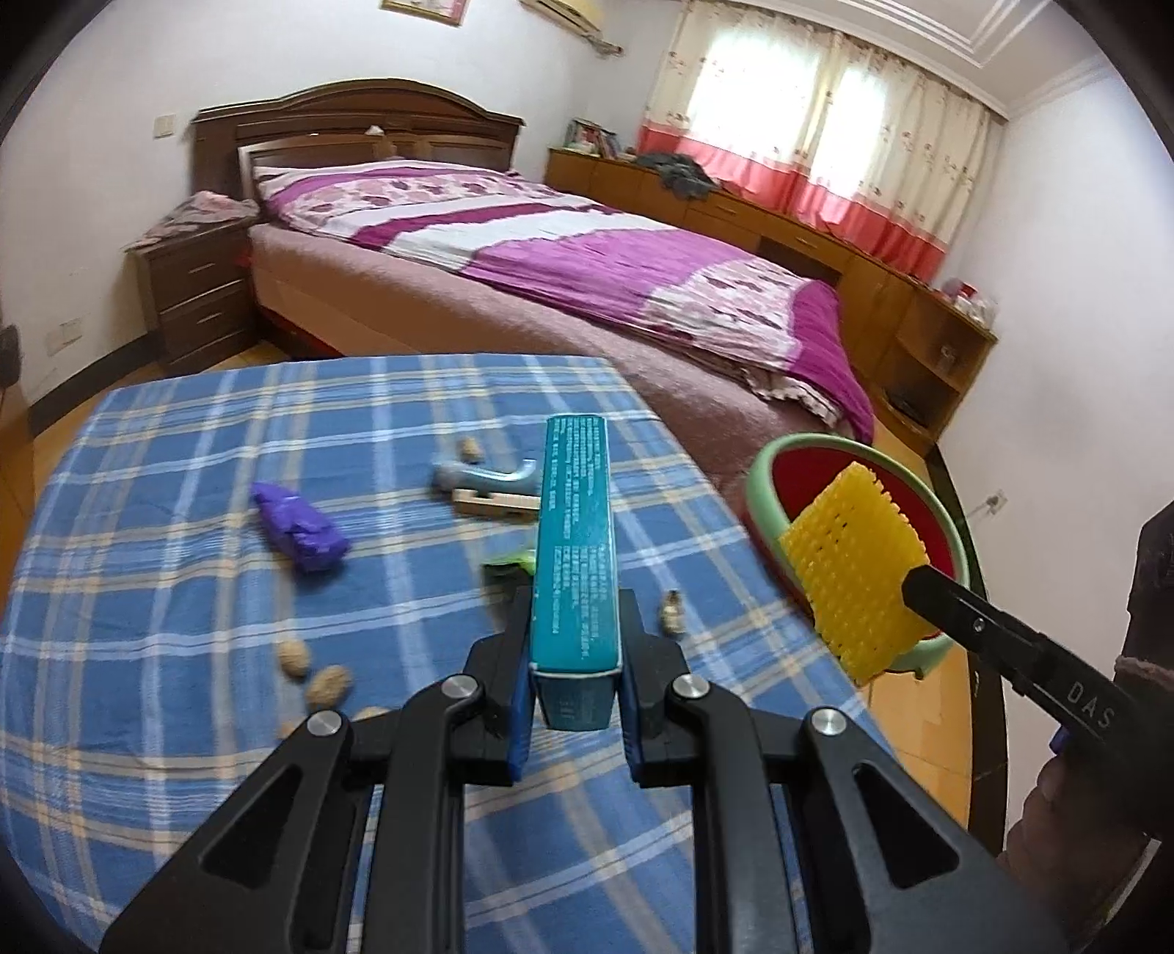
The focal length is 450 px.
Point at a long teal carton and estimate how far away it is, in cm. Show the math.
Location: (574, 543)
Edge pixels: (534, 574), (617, 571)
Span in the image = √((617 − 534)² + (574 − 571)²) = 83 px
True span ≈ 2.0 cm
Depth = focal length × true span ÷ span in the image = 450 × 2.0 ÷ 83 = 10.8 cm
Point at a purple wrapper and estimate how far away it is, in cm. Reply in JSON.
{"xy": [300, 525], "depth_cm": 20.2}
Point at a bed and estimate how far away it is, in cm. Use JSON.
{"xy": [588, 265], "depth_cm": 91.1}
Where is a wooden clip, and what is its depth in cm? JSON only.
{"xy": [495, 503], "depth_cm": 27.7}
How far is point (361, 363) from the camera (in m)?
0.379
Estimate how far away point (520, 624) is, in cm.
10.3
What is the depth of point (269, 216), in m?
1.141
